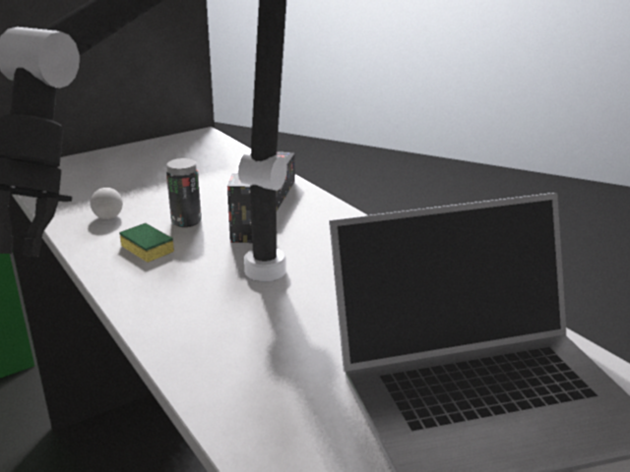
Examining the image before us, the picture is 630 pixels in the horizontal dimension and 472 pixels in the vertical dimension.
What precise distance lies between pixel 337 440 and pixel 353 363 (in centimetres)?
13.3

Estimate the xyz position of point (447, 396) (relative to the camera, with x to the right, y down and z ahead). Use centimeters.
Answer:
(17.5, 21.4, 91.9)

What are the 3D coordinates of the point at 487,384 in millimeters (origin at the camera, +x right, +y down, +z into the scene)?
(234, 203, 944)

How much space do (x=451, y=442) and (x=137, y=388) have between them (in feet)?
5.066

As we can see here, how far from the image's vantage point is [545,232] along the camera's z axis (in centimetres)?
103.0

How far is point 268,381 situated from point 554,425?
377 mm

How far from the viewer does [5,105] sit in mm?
1619

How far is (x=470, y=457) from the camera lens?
32.45 inches

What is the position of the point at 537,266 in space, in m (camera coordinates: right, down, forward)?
(0.328, 0.046, 1.031)

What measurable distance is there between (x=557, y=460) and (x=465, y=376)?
172mm

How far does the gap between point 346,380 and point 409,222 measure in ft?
0.778

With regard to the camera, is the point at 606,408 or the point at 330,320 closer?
the point at 606,408

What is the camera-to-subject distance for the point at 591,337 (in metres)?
2.537

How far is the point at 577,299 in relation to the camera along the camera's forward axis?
2.767 meters

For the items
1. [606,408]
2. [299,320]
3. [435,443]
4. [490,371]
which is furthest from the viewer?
[299,320]

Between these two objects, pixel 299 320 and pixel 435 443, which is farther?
pixel 299 320

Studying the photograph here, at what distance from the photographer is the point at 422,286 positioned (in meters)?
0.985

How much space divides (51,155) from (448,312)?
1.929 ft

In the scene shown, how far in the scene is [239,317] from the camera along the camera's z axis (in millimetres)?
1102

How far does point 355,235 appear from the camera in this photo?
3.128ft

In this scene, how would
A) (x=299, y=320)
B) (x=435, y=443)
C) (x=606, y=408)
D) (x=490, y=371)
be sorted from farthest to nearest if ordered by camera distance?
(x=299, y=320) > (x=490, y=371) > (x=606, y=408) > (x=435, y=443)

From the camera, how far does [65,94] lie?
66.63 inches

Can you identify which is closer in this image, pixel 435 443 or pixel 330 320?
pixel 435 443
